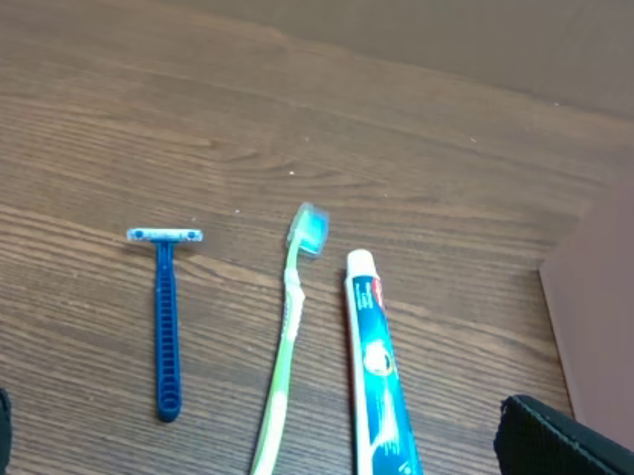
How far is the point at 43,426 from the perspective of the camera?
0.674ft

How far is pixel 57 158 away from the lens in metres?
0.328

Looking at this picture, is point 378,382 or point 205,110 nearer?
point 378,382

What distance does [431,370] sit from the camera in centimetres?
28.6

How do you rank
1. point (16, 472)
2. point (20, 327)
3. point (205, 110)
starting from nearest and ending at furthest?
1. point (16, 472)
2. point (20, 327)
3. point (205, 110)

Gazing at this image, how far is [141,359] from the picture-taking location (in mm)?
241

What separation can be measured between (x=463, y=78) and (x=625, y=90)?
0.178 m

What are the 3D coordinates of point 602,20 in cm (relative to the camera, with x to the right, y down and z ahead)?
(29.5, -22.6, 55.0)

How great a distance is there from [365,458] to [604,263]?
182 millimetres

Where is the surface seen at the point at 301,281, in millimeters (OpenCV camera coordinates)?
(-10, 27, 308)

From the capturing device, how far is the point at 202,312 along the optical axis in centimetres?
27.2

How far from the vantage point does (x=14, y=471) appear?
0.190 metres

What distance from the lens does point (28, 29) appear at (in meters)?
0.442

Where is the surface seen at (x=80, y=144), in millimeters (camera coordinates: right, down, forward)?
(-173, -68, 345)

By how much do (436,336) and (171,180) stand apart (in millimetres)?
202

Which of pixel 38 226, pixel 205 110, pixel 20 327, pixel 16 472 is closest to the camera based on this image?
pixel 16 472

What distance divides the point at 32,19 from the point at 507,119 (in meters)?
0.495

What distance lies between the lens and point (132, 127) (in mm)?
374

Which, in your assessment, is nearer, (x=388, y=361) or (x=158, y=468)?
(x=158, y=468)

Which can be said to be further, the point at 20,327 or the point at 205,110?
the point at 205,110

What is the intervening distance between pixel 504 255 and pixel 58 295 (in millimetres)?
302

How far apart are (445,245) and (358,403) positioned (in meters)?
0.157

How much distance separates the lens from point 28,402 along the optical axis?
0.210m
